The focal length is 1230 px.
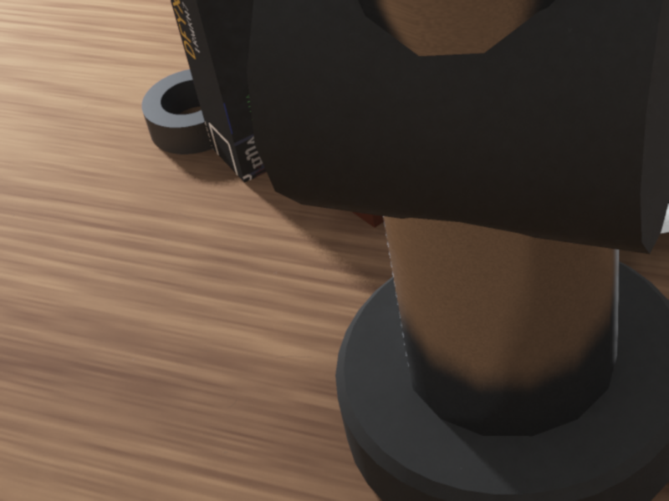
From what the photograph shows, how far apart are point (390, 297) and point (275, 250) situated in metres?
0.101

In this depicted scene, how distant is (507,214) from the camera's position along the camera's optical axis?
0.367 metres

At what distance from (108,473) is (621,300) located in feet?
0.746

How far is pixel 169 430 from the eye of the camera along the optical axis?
1.757 ft

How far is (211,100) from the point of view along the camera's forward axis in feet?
2.060

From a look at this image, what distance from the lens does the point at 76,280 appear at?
0.614 m

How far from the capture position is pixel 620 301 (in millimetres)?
503

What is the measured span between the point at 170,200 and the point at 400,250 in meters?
0.250

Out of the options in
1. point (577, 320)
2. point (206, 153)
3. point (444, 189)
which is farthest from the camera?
point (206, 153)

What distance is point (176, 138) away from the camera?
26.27 inches

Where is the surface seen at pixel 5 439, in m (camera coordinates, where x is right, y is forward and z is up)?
(-0.146, 0.546, -0.084)

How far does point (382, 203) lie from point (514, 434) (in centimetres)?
12.6

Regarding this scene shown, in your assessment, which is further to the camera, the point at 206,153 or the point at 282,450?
the point at 206,153

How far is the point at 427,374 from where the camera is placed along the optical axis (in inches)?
18.18

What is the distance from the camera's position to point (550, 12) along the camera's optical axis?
0.333 meters

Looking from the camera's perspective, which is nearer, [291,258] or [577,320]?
[577,320]

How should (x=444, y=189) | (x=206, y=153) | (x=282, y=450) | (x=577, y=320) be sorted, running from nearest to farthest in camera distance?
(x=444, y=189), (x=577, y=320), (x=282, y=450), (x=206, y=153)

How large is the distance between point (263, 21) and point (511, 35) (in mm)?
75

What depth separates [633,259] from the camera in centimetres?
56.7

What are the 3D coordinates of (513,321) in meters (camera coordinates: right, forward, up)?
(0.061, 0.419, -0.024)

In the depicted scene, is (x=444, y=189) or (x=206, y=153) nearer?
(x=444, y=189)

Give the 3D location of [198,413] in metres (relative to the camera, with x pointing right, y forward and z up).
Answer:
(-0.060, 0.540, -0.072)

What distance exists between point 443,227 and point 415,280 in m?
0.036
